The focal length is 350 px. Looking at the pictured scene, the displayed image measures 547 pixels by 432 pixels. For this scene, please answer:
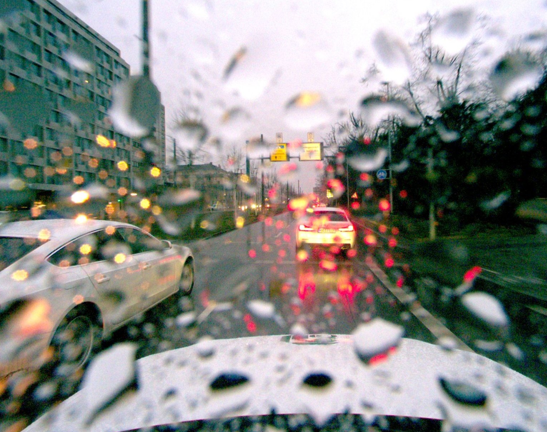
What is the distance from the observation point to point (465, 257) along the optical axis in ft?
32.8

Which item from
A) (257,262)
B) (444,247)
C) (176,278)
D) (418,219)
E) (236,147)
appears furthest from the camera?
(236,147)

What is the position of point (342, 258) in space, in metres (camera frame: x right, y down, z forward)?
(2.02, 1.17, 9.69)

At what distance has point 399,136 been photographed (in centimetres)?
2179

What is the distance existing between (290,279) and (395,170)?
1677cm

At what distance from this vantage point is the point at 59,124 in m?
12.9

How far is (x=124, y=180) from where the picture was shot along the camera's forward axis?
30.8 feet

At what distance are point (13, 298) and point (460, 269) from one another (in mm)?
8724

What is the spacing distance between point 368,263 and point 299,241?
2.01 metres

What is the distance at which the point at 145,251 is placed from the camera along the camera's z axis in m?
4.71

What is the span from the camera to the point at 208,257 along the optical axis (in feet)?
34.6

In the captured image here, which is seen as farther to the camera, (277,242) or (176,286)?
(277,242)

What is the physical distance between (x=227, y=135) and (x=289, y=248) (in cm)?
2447

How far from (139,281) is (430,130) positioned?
2245 centimetres

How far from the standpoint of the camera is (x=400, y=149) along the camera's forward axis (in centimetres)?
2123

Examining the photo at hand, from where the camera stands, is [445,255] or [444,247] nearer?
[445,255]

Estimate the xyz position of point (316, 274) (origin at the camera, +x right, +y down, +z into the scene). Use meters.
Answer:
(1.25, 1.60, 9.62)

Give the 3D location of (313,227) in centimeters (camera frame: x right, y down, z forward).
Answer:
(120, 32, 977)

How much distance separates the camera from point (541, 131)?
110 feet

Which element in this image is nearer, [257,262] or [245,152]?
[257,262]

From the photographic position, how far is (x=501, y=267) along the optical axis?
26.6ft

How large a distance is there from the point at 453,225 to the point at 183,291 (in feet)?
46.7

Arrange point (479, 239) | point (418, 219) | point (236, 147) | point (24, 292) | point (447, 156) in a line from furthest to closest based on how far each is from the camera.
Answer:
point (236, 147) → point (447, 156) → point (418, 219) → point (479, 239) → point (24, 292)
